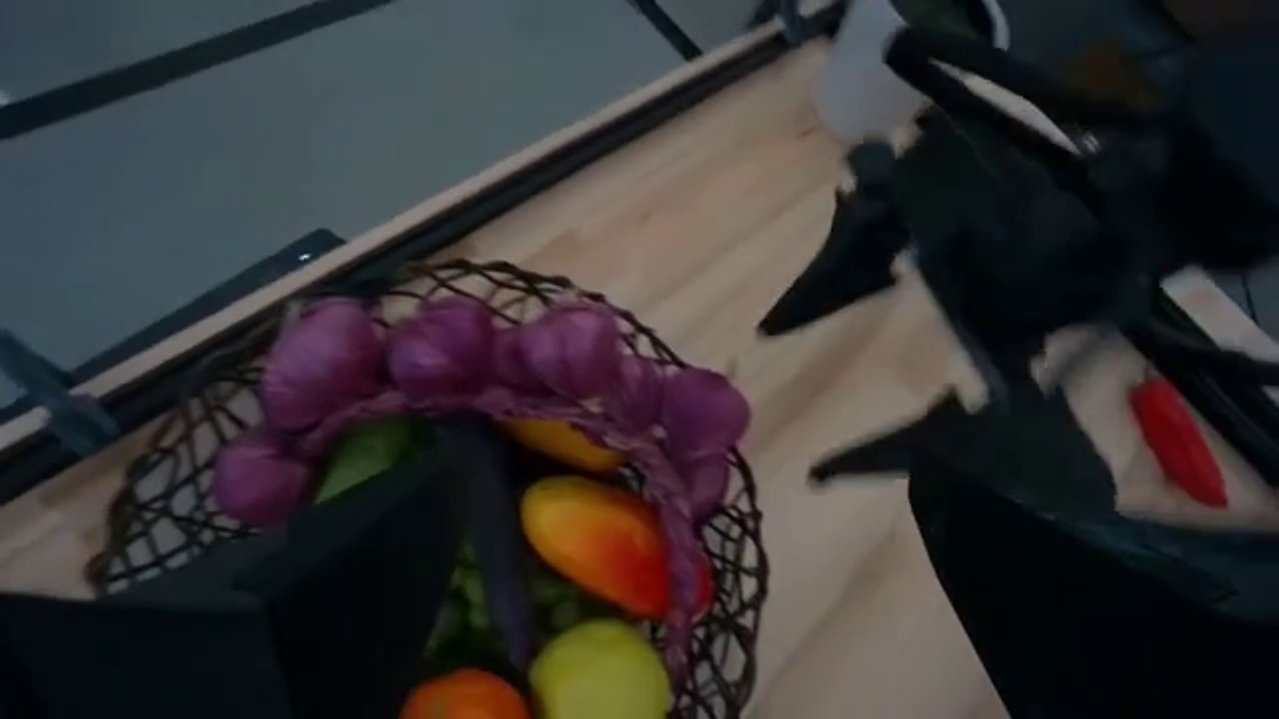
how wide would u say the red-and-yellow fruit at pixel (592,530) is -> 0.053 m
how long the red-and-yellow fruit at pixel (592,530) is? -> 0.084 m
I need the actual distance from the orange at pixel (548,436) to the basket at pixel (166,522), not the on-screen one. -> 0.204 m
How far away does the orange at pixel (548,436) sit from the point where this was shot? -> 0.374 m
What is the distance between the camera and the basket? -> 0.338 m
